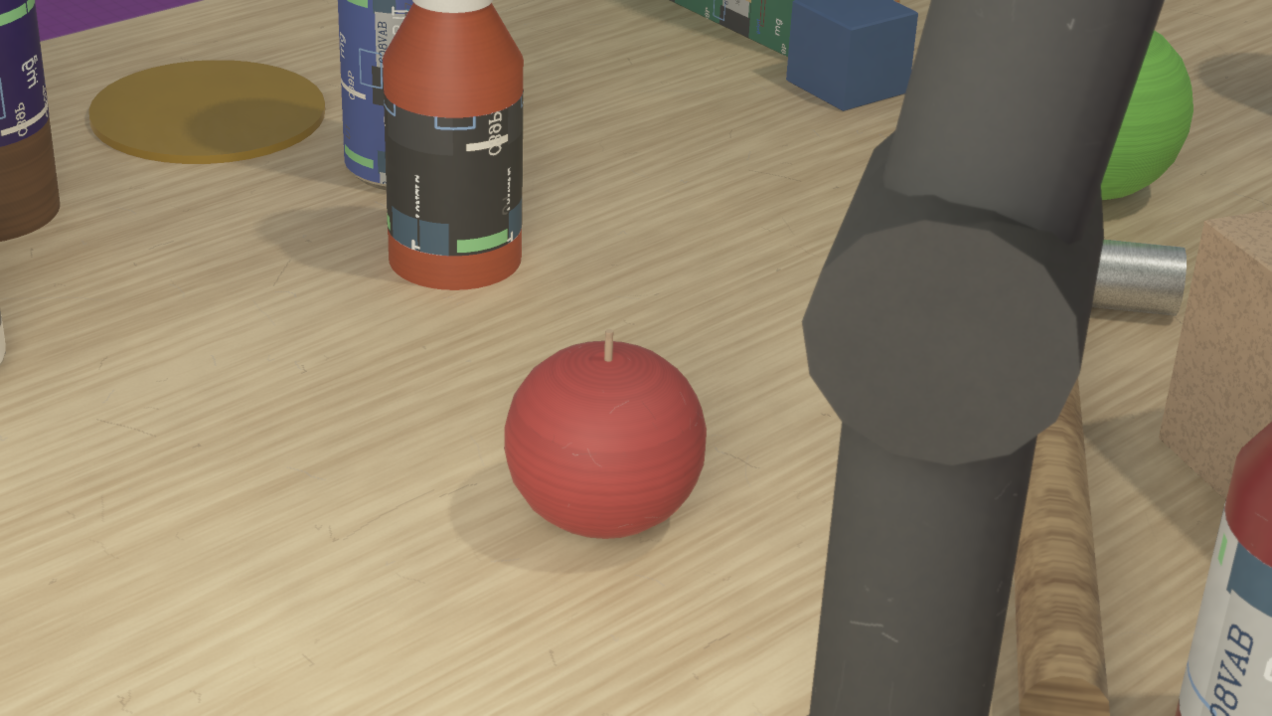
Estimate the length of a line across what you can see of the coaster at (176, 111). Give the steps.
Physical span ≈ 10.3 cm
Endpoints: (89, 111), (324, 111)
Apparent span = 324 - 89 = 235 px
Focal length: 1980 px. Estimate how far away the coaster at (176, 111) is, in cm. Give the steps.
Distance from the camera = focal length · physical span / apparent span = 1980 · 10.3 / 235 = 86.8 cm
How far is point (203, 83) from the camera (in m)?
0.909
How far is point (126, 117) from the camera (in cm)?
87.4
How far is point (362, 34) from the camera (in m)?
0.795
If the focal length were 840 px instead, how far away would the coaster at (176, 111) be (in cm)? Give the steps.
Distance from the camera = focal length · physical span / apparent span = 840 · 10.3 / 235 = 36.8 cm
